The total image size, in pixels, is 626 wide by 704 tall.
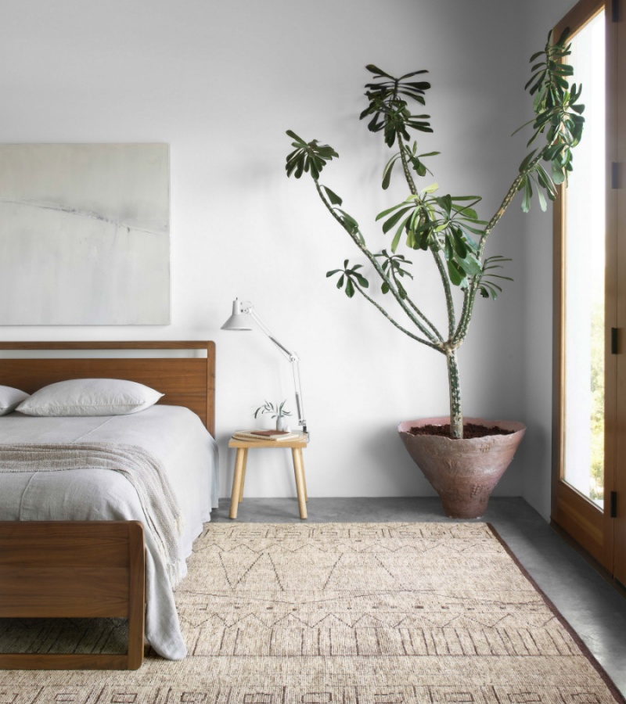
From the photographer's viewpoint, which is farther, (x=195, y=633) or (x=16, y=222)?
(x=16, y=222)

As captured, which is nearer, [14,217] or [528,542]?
[528,542]

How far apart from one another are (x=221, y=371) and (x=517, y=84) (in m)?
2.22

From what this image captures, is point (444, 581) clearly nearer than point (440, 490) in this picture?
Yes

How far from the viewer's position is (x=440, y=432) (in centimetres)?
338

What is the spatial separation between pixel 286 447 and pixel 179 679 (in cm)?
174

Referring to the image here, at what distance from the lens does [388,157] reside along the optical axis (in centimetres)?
358

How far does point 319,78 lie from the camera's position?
3.58m

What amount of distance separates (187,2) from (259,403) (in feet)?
7.19

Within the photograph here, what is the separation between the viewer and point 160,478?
2.36 meters

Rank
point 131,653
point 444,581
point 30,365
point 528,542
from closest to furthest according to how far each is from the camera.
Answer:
point 131,653, point 444,581, point 528,542, point 30,365

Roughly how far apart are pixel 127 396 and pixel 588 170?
2277mm

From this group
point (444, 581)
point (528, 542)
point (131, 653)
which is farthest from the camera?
point (528, 542)

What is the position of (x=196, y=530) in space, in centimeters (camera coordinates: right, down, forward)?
(-50, 76, 285)

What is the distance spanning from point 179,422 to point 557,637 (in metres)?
1.83

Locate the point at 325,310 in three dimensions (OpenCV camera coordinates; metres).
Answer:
(0.07, -0.23, 3.64)

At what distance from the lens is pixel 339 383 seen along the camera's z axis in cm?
366

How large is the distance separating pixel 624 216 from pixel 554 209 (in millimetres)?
739

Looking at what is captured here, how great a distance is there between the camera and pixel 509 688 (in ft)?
5.73

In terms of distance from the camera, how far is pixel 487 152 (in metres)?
3.60

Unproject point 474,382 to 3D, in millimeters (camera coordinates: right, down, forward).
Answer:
(887, 165, 3666)

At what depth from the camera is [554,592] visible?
2375 mm

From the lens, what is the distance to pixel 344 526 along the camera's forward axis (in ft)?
10.2
